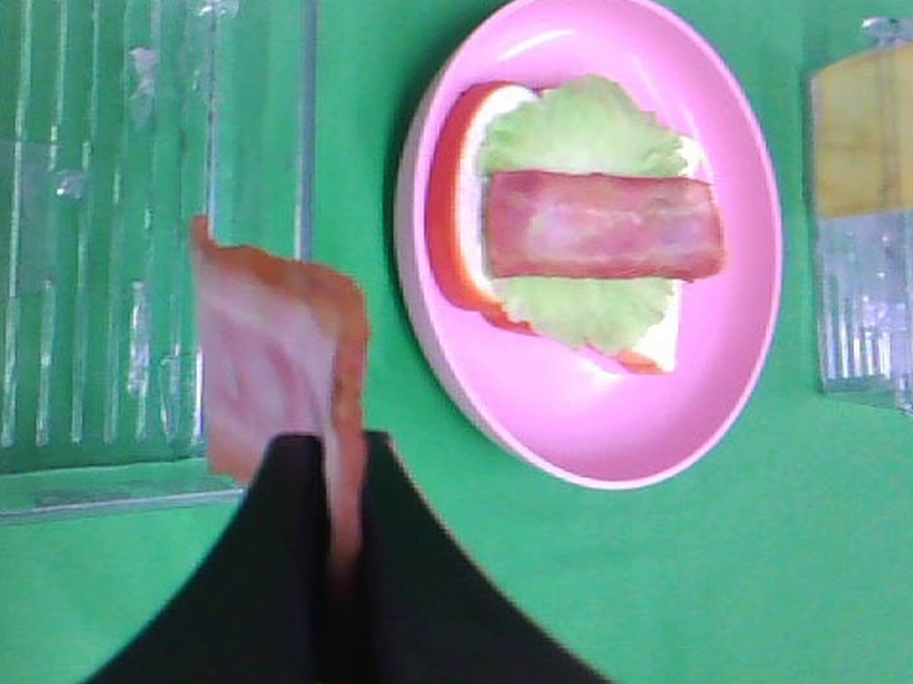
**Question:** Quick check: width of the bacon at (570, 226), in meters? A rough figure will do.
**Answer:** 0.04

**Question:** Distance of the plate at (600, 427) from the lens, in meters? A rough figure will do.
**Answer:** 0.41

**Question:** camera to the bacon at (570, 226) distance pls
[meters] A rough figure will do.
**Answer:** 0.38

